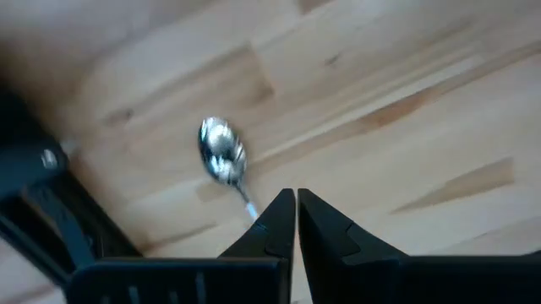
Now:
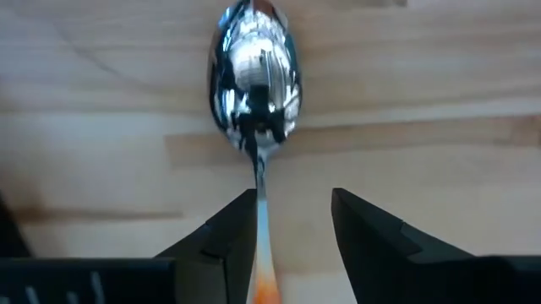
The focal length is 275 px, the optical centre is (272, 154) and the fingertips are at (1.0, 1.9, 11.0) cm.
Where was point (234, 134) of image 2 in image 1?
[223, 177]
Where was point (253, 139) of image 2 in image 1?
[233, 176]
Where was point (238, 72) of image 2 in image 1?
[213, 147]
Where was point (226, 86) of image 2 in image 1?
[209, 156]
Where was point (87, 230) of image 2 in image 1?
[172, 246]
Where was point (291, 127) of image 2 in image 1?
[245, 165]
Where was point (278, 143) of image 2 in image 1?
[242, 175]
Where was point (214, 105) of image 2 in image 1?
[208, 166]
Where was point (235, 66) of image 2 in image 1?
[210, 145]
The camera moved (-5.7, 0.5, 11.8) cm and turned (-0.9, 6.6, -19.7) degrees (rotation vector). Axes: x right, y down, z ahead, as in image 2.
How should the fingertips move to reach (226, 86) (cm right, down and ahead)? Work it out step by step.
Same point in image 1: (209, 156)
Lens distortion: small
With the camera's turn undone = (209, 156) rotated by (0.9, -6.6, 19.7) degrees = (179, 124)
Shift in x = 179 − 226 = -47 px
Pixels from centre = 179 − 272 = -93 px
Depth = (focal length × move right − pixels from centre × move ahead) ÷ shift = (275 × (-5.7) − (-93) × 11.8) ÷ (-47) = (-1567.5 − (-1097.4)) ÷ (-47) = -470.1 ÷ (-47) = 10.0 cm
Right of the camera = (x − centre x) × depth ÷ focal length = (226 − 272) × 10.0 ÷ 275 = -1.7 cm
Down from the camera = (y − centre y) × depth ÷ focal length = (86 − 154) × 10.0 ÷ 275 = -2.5 cm
From the fingertips = (right, down, depth) − fingertips = (-1.7, -2.5, 10.0) − (1.0, 1.9, 11.0) = (-2.7, -4.4, -1.0) cm
Would closing now pinch that exact spot? no
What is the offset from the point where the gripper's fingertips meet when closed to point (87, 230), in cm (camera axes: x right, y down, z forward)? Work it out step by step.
Same point in image 1: (172, 246)
Lens distortion: small
With the camera's turn undone = (172, 246) rotated by (0.9, -6.6, 19.7) degrees = (109, 200)
Shift in y = 200 − 230 = -30 px
Pixels from centre = 200 − 154 = 46 px
Depth = (focal length × move down − pixels from centre × move ahead) ÷ shift = (275 × 0.5 − 46 × 11.8) ÷ (-30) = (137.5 − 542.8) ÷ (-30) = -405.3 ÷ (-30) = 13.5 cm
Right of the camera = (x − centre x) × depth ÷ focal length = (87 − 272) × 13.5 ÷ 275 = -9.1 cm
Down from the camera = (y − centre y) × depth ÷ focal length = (230 − 154) × 13.5 ÷ 275 = 3.7 cm
From the fingertips = (right, down, depth) − fingertips = (-9.1, 3.7, 13.5) − (1.0, 1.9, 11.0) = (-10.1, 1.8, 2.5) cm
Would closing now pinch that exact spot? no
